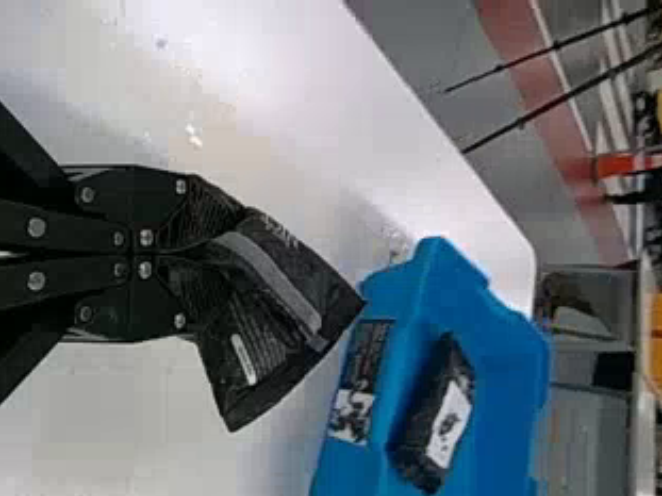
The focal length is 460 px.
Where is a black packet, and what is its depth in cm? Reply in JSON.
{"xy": [422, 450], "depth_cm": 39.4}
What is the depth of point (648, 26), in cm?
619.8
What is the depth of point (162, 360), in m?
0.252
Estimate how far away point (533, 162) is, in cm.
319.1
